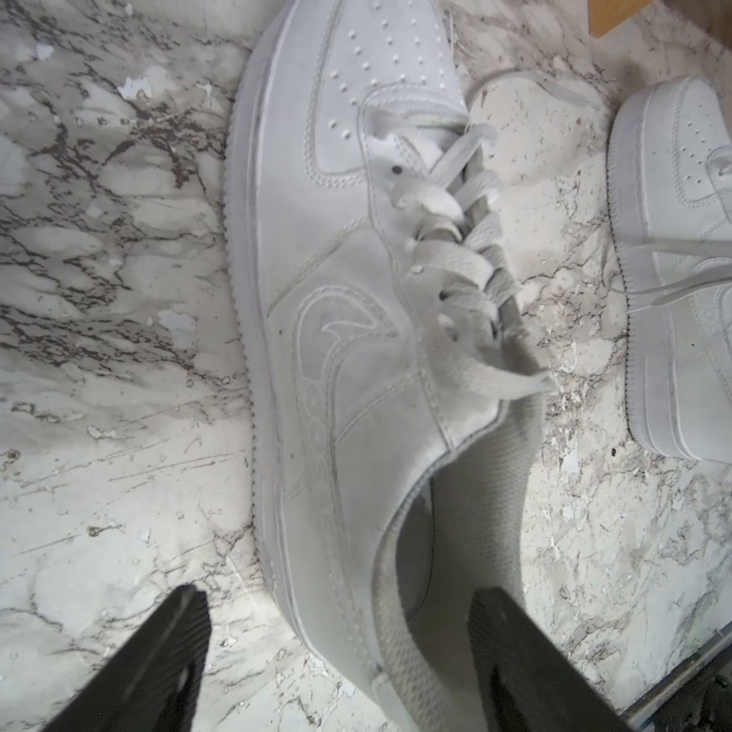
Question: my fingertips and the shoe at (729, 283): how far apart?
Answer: I'd put it at 342 mm.

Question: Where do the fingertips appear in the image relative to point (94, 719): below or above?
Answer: In the image, the fingertips are above point (94, 719).

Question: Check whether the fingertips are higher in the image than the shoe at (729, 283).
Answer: No.

